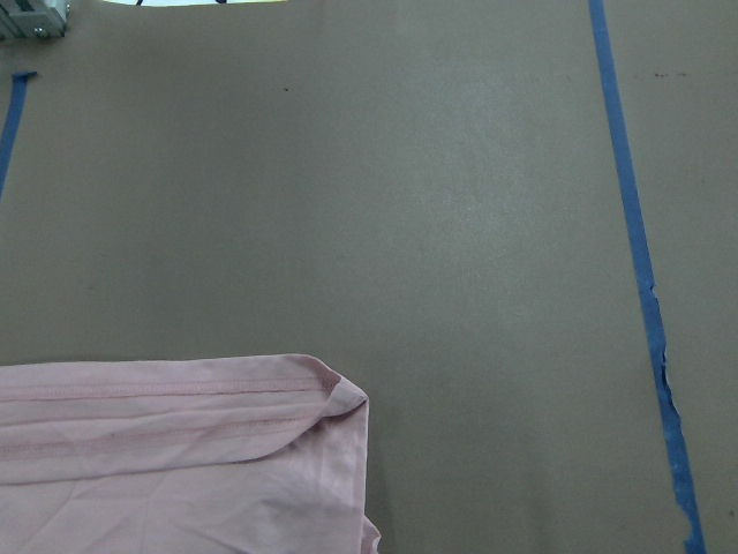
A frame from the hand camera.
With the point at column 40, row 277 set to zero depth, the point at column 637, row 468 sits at -4.7 centimetres.
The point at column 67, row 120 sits 35.8 centimetres from the camera.
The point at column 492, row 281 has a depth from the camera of 31.1 centimetres.
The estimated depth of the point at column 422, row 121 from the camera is 34.8 centimetres.
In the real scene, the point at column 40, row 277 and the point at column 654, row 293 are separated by 36.2 centimetres, point to point.
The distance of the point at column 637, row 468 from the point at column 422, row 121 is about 23.7 centimetres.
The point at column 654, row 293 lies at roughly 30.5 centimetres from the camera.
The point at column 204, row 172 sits 34.1 centimetres from the camera.
